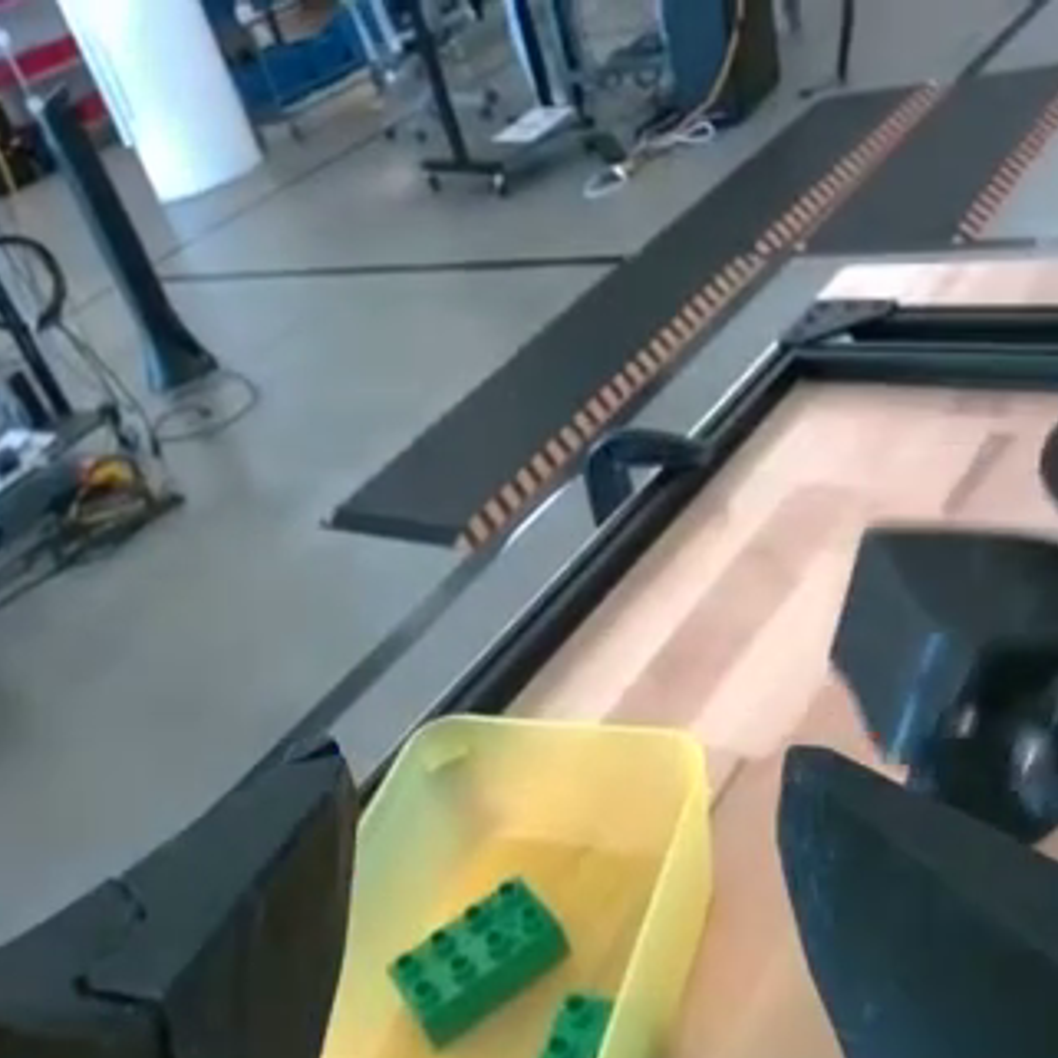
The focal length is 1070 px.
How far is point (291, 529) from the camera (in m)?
2.69
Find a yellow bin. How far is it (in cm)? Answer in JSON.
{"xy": [555, 805], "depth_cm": 44.6}
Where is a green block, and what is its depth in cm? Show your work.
Position in the image: (499, 944)
Endpoints: (410, 1010), (549, 911)
Size in the image = √((549 - 410)² + (1010 - 911)²) = 171 px
Real size ≈ 6.3 cm
Distance from the camera = focal length · real size / size in the image = 1070 · 6.3 / 171 = 39.4 cm
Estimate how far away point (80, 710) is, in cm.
231.1
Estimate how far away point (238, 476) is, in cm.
304.7
